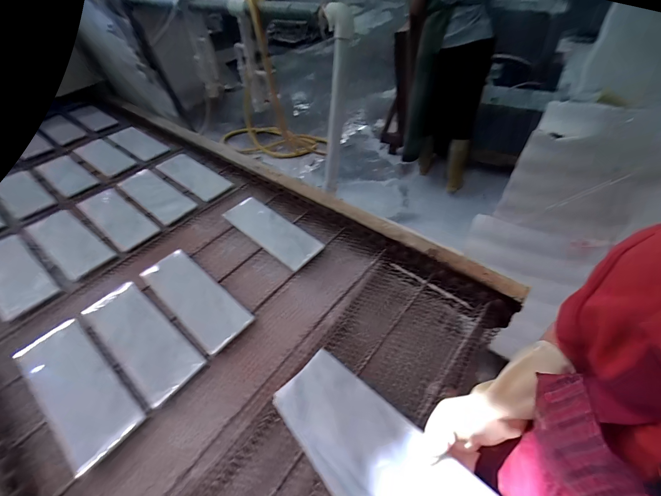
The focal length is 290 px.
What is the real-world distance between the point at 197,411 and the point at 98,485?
0.508 ft

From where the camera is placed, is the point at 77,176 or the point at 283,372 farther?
the point at 77,176

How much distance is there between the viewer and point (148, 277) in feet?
2.316

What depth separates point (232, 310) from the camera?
2.039 feet

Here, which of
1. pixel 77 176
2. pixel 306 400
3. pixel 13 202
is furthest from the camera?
pixel 77 176

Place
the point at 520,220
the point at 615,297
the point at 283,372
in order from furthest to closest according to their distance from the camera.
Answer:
the point at 520,220
the point at 283,372
the point at 615,297

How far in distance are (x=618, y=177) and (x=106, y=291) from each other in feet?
5.730

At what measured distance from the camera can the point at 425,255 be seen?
73.6cm

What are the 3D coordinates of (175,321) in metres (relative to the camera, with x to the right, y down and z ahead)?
(-0.338, 0.159, 0.621)

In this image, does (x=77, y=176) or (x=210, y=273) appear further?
(x=77, y=176)

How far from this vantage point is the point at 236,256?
29.92 inches

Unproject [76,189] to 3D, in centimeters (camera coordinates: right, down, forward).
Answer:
(-91.0, -20.9, 102.5)

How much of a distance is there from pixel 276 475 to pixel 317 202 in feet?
2.328

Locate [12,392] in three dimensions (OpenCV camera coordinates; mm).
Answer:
(-600, 273, 540)

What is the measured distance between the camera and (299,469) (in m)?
0.450

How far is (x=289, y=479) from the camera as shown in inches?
17.40

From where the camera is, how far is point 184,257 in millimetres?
735

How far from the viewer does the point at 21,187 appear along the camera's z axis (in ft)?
3.305

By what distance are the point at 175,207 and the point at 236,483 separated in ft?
2.567

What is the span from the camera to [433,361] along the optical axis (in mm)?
555

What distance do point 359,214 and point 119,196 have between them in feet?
2.625

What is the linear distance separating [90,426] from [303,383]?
36.9 centimetres

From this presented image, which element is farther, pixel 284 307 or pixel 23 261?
pixel 23 261
